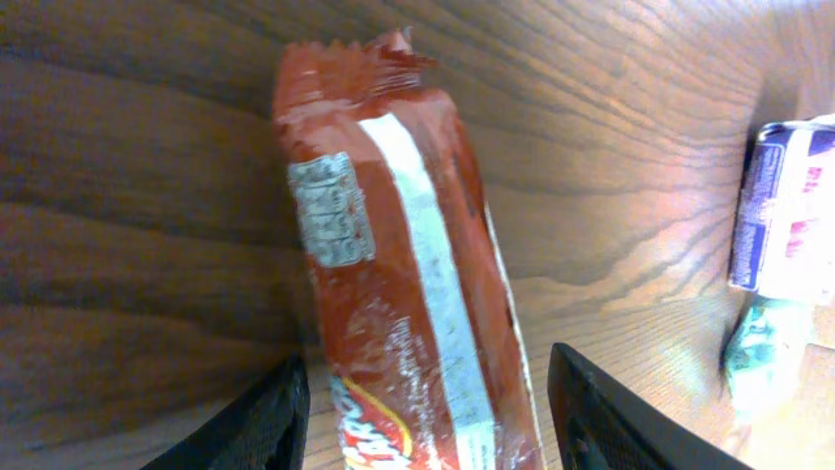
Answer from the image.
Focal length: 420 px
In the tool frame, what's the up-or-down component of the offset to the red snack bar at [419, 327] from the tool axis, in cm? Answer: up by 2.4 cm
